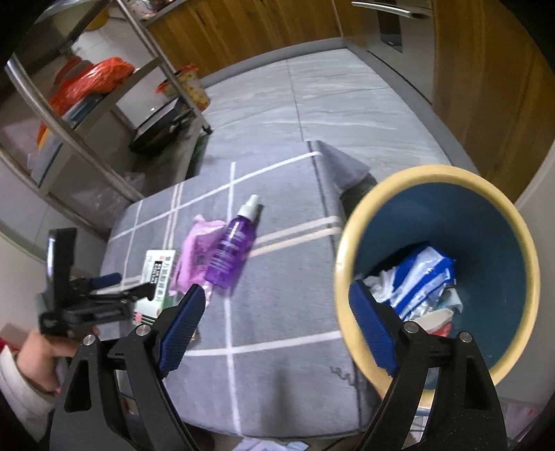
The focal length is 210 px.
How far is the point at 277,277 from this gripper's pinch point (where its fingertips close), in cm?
10.8

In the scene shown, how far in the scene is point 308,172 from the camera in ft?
0.948

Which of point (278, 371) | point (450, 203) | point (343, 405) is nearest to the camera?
point (343, 405)

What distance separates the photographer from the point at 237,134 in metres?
0.816

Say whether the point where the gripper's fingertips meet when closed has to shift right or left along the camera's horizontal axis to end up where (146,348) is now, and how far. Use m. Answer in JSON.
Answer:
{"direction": "left", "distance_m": 0.051}

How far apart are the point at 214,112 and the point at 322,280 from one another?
3.695ft

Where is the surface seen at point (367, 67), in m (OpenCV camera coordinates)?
(0.482, -0.874, 0.830)

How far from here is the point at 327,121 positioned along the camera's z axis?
2.244 feet

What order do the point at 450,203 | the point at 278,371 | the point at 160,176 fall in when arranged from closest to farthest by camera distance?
1. the point at 278,371
2. the point at 450,203
3. the point at 160,176

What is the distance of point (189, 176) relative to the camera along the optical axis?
783 mm

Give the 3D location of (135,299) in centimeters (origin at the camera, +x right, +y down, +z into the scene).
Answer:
(-16.8, 8.3, 19.9)

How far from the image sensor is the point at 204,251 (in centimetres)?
24.4

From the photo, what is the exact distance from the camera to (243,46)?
104.8cm

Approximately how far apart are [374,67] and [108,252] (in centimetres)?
128.5

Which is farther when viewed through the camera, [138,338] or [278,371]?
[278,371]

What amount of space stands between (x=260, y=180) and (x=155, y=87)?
120.8 centimetres

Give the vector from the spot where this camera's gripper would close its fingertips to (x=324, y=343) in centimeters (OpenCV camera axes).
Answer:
(4.4, 7.6, 5.5)

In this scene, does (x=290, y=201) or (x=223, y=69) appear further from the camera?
(x=223, y=69)

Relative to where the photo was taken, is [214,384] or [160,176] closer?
[214,384]

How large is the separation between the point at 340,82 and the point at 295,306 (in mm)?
1006

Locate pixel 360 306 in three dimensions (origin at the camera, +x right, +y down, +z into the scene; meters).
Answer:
(0.041, 0.039, 0.095)

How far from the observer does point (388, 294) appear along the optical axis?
28.9cm

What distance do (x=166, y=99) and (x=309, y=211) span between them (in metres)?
1.266

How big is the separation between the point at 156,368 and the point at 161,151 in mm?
920

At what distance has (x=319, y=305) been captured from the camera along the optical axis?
0.204m

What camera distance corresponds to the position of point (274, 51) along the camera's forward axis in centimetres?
109.4

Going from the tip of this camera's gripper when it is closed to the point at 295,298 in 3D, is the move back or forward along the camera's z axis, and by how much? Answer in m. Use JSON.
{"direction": "forward", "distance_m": 0.088}
